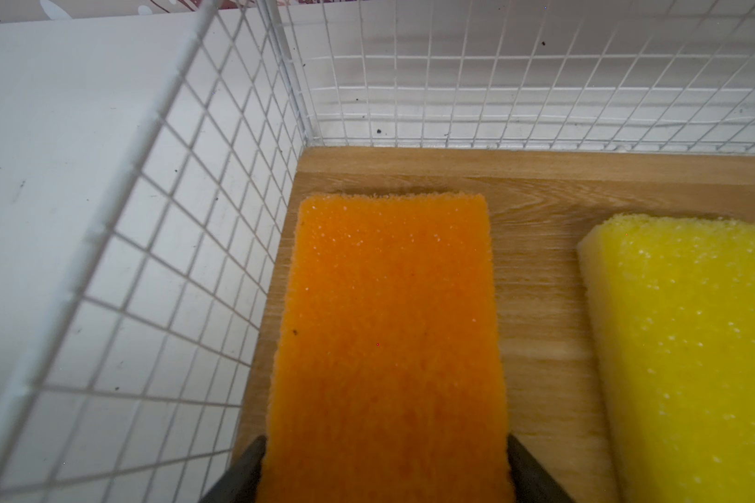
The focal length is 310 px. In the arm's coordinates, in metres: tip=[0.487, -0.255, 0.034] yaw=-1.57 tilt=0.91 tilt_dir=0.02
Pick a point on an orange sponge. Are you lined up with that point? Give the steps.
Orange sponge: at (390, 360)
Going straight down, the gripper lands at: (378, 452)
Offset right in the image ~ 0.004 m
Offset up in the image ~ 0.023 m
Image right, in the arm's axes = (cos(yaw), sin(yaw)) = (cos(-1.57), sin(-1.57)) = (0.001, -1.000)
Image up, in the arm's axes = (-sin(yaw), cos(yaw)) = (1.000, 0.001)
Move = offset right * image right + offset up * image up = 0.004 * (0.001, -1.000) + 0.023 * (1.000, 0.001) = (0.023, -0.004) m
New position = tip + move = (0.487, -0.255) + (0.023, -0.004) = (0.510, -0.259) m
Length of the move = sqrt(0.023**2 + (-0.004)**2) = 0.023 m
Lined up (within 0.02 m)? 0.023 >= 0.02, so no
